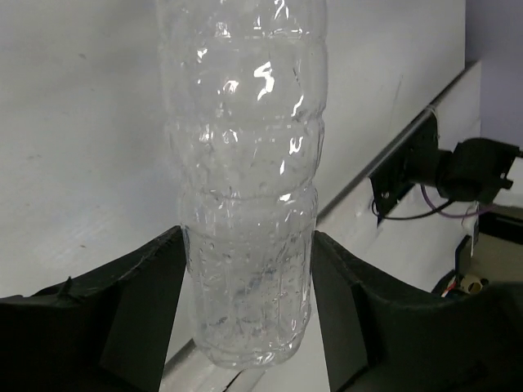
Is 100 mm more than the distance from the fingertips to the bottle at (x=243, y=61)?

yes

